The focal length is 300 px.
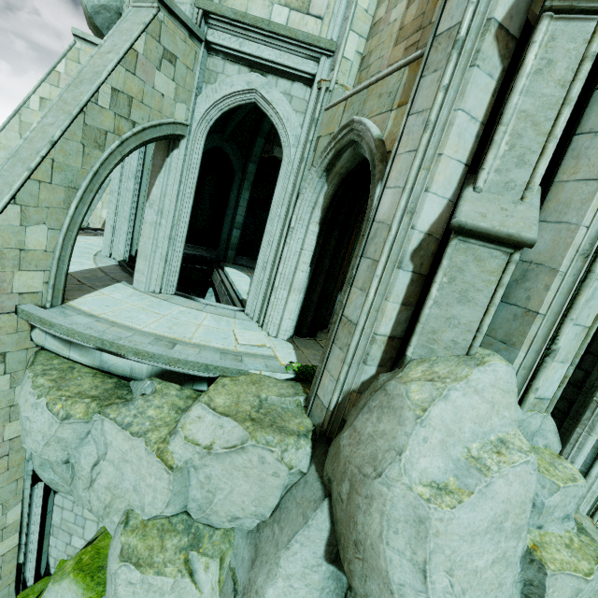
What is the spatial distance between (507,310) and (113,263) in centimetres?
1113

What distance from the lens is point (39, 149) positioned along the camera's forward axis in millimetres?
5234

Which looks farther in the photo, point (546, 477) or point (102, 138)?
point (102, 138)

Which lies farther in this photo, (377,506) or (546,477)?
(546,477)

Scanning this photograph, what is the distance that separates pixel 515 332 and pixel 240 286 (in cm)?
1029

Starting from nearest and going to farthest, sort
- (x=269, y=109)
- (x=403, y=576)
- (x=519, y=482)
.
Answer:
(x=403, y=576) < (x=519, y=482) < (x=269, y=109)

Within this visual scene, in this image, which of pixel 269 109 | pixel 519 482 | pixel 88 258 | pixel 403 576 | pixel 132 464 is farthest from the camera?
pixel 88 258

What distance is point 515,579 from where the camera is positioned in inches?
116

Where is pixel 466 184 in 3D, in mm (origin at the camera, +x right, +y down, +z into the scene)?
(2031, -1386, 3621)

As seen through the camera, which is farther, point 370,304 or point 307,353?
point 307,353

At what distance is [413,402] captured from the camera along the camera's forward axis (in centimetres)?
310

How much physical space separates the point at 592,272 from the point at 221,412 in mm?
5050

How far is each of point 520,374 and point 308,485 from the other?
10.1 ft

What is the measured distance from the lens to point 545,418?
12.1 ft

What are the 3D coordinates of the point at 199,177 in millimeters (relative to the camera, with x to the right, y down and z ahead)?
(-5835, -7149, 17531)

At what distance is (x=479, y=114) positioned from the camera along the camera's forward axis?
3648 mm

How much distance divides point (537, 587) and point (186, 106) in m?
10.1

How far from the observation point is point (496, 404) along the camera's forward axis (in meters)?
3.15

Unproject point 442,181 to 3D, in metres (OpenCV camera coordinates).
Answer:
(1.81, -1.48, 3.76)

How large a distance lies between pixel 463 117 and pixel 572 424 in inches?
250

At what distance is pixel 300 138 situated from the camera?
7.51 m

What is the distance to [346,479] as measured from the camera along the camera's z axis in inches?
130

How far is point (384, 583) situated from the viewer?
268cm
